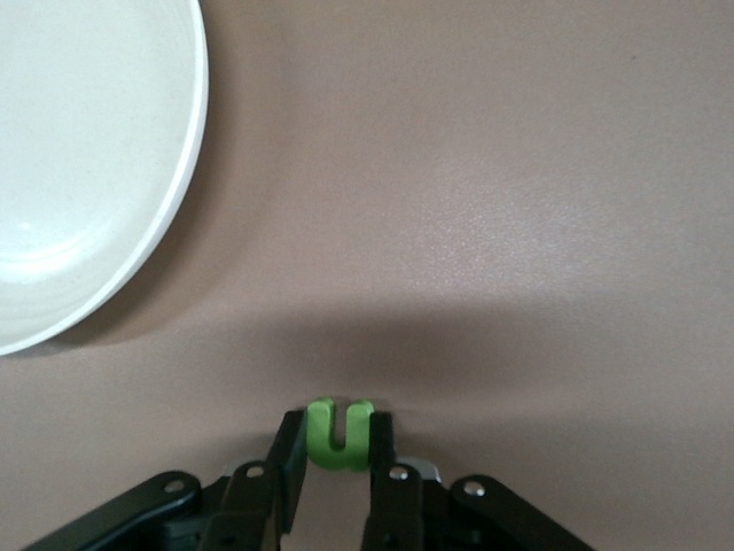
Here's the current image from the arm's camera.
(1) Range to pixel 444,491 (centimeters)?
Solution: 11.6 cm or so.
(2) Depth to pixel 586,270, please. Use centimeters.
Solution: It's roughly 14.9 cm from the lens.
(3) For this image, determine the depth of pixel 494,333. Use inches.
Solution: Pixel 494,333 sits about 6.1 in away.
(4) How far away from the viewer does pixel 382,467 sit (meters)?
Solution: 0.119 m, roughly.
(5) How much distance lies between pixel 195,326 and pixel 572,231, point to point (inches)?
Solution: 5.7 in
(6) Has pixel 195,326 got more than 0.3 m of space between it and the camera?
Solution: Nope
